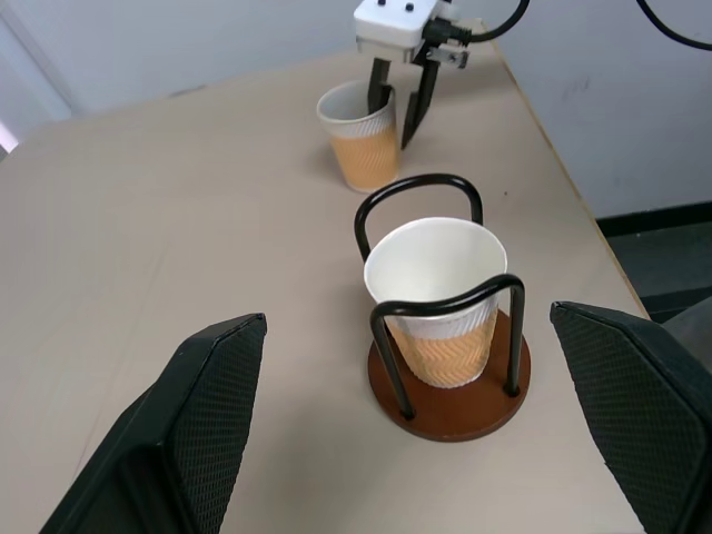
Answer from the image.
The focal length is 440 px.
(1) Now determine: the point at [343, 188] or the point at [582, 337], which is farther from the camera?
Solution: The point at [343, 188] sits farther back.
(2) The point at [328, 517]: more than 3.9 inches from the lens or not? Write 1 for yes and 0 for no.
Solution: 1
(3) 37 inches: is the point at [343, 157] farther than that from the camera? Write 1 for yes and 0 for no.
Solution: 0
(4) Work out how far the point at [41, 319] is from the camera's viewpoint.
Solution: Looks like 15.7 inches.
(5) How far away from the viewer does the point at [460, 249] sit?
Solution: The camera is 9.8 inches from the point at [460, 249].
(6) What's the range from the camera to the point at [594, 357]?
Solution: It's roughly 3.4 inches from the lens.
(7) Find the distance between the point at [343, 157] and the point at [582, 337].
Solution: About 13.1 inches apart.
